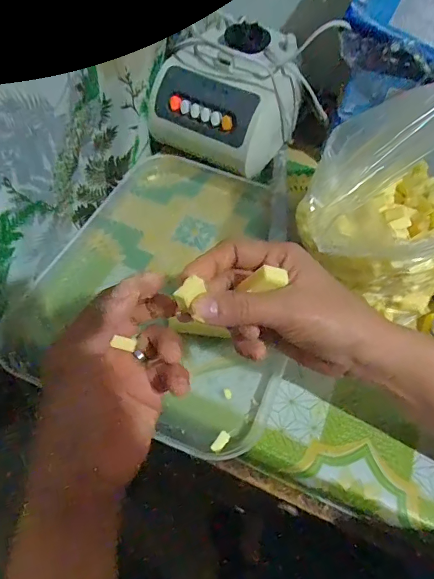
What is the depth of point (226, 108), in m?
0.44
